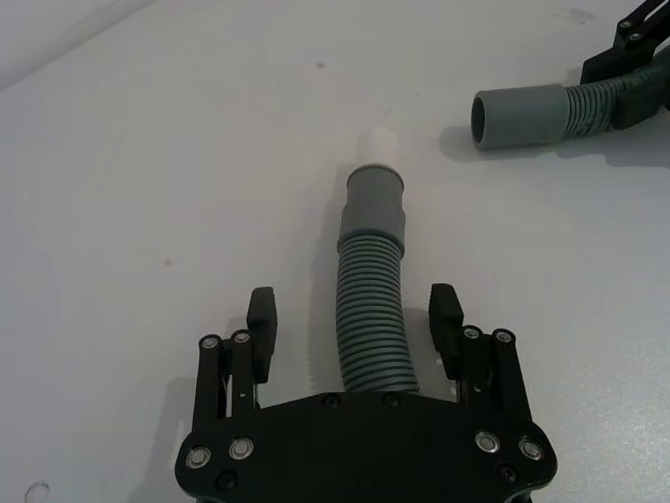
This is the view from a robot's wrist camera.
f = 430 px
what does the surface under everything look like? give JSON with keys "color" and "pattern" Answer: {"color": "white", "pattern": "plain with a few small marks"}
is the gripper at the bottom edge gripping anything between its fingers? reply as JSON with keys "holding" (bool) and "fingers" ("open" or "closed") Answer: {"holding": false, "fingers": "open"}
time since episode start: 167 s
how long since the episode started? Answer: 167 s
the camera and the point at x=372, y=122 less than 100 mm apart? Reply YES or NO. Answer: NO
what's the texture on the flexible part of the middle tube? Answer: ribbed, ring-like ridges
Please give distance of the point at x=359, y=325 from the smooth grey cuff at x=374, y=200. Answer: 55 mm
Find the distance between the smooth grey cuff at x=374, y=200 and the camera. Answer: 165 mm
